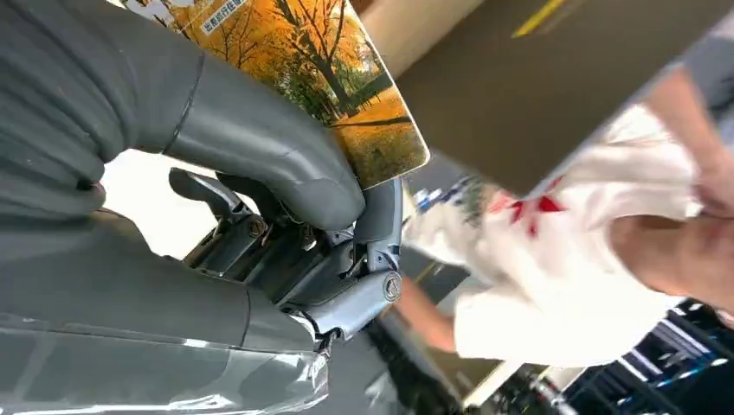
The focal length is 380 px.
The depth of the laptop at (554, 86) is 29.0 cm.
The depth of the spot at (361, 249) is 13.1 cm.
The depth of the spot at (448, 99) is 35.4 cm.
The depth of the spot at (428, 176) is 60.6 cm.
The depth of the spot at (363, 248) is 13.1 cm.
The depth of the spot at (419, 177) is 59.8 cm.
